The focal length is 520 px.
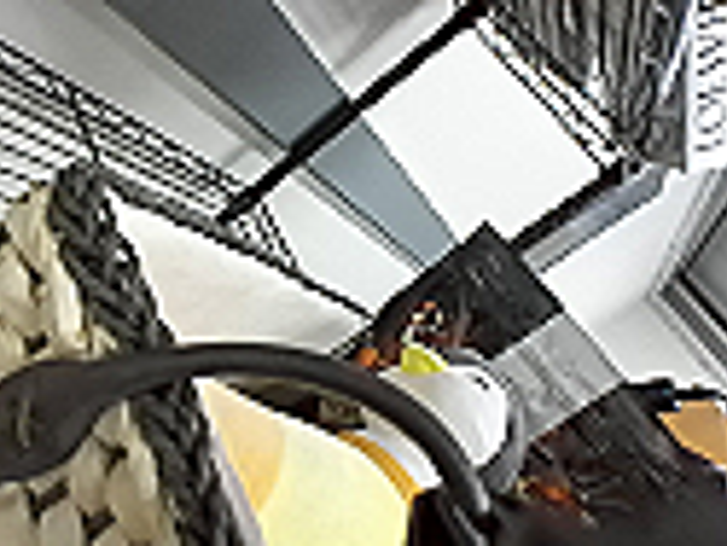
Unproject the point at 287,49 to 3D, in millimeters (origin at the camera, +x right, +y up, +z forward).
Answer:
(-92, 272, 638)

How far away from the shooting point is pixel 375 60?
77.9 centimetres

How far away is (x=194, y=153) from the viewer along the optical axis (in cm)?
76.6

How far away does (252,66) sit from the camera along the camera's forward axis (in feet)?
2.071

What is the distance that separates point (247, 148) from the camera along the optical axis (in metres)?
0.809

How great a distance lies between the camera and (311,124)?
0.752 meters

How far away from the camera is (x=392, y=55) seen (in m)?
0.787

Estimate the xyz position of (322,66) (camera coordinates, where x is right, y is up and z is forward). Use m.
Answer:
(-0.054, 0.274, 0.698)

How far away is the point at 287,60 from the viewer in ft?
2.136

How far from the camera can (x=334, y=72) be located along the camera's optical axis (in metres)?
0.758

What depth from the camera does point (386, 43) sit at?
2.508 feet

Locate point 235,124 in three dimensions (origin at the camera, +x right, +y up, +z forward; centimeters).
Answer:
(-17.4, 20.2, 71.4)
